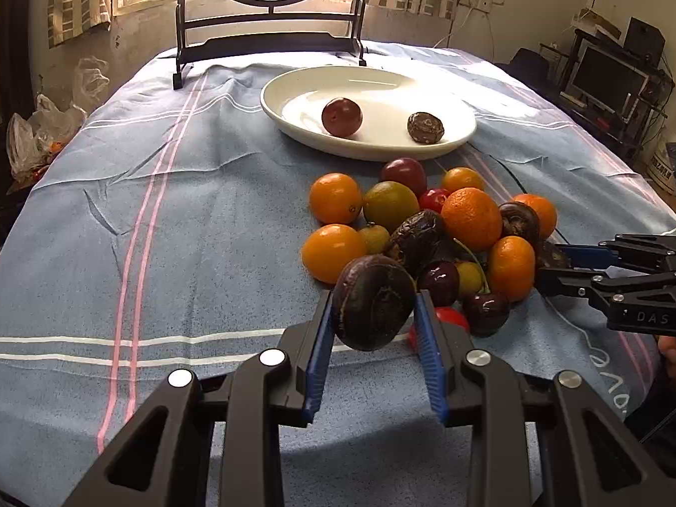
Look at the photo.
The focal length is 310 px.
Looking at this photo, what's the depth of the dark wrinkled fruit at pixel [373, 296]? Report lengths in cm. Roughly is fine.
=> 11
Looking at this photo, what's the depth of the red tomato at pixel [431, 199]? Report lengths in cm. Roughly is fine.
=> 22
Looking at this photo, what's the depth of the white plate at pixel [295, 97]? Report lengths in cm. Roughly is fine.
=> 36
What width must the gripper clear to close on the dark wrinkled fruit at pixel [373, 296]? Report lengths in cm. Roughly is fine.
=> 3
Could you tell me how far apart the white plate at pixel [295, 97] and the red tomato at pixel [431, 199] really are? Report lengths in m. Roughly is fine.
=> 0.25
